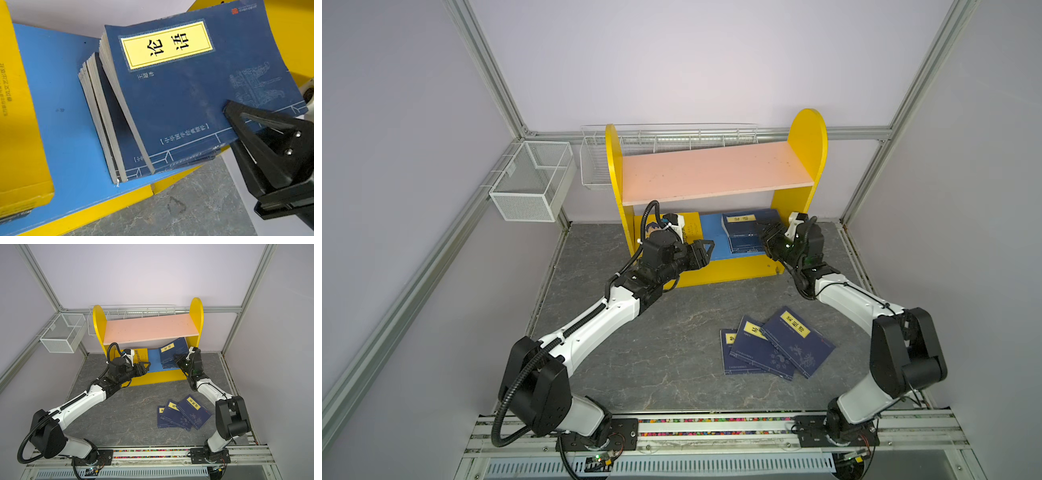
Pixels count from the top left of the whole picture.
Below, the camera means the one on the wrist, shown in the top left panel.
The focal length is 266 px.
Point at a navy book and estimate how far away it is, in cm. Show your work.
Position in the image: (190, 78)
Endpoints: (176, 14), (227, 144)
Size in the image = √((227 − 176)² + (144 − 14)²) = 140 px
Physical size ≈ 12.0 cm
Depth = focal length × physical size ÷ size in the image = 266 × 12.0 ÷ 140 = 22.8 cm
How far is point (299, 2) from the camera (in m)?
0.31
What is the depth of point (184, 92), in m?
0.23
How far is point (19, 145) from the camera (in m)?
0.17
